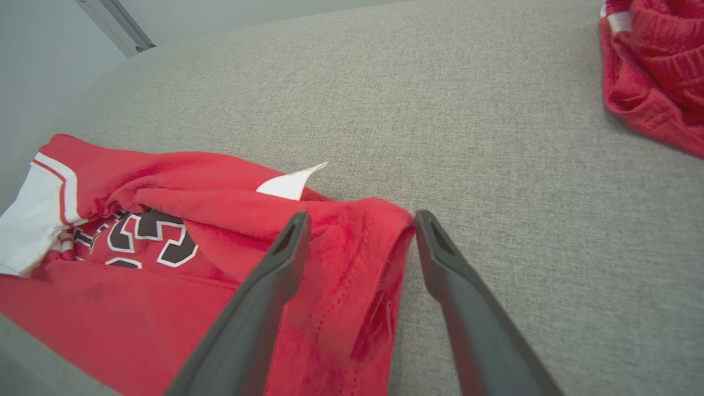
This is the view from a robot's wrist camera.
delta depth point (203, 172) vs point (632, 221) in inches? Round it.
3 inches
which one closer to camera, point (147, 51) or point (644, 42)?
point (644, 42)
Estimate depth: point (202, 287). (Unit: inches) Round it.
6 inches
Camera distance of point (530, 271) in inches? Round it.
5 inches
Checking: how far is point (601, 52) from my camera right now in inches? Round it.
8 inches
